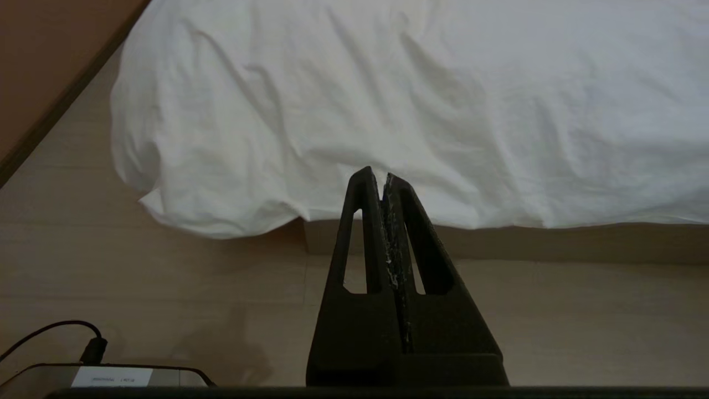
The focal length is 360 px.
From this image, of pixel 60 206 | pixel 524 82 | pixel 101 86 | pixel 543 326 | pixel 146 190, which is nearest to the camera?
pixel 524 82

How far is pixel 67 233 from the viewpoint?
0.898 meters

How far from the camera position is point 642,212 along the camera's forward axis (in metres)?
0.445

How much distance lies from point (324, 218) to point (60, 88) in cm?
120.5

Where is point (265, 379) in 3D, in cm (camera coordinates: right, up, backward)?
(-17.7, -34.6, -69.6)

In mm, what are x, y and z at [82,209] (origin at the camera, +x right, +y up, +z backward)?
(-728, -20, -947)

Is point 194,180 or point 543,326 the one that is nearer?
point 194,180

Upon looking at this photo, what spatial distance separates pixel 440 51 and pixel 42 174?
3.836ft

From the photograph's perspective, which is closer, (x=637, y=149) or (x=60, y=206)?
(x=637, y=149)

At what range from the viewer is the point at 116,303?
785 mm

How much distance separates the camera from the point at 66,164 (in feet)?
3.429

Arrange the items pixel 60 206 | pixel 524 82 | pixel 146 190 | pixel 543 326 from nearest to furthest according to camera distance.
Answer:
pixel 524 82
pixel 146 190
pixel 543 326
pixel 60 206

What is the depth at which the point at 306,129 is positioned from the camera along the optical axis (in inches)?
16.33

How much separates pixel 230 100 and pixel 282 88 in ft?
0.214

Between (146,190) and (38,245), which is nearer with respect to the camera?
(146,190)

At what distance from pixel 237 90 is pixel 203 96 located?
0.134 feet

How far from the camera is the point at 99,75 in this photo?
1322 millimetres

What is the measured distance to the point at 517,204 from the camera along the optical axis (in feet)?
1.392

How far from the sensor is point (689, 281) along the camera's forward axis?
852 millimetres

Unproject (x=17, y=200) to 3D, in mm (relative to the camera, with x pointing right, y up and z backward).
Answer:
(-912, 3, -959)

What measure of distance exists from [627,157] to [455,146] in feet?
0.668

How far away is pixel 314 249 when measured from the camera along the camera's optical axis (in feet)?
2.805

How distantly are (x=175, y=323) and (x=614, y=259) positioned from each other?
102.4 cm
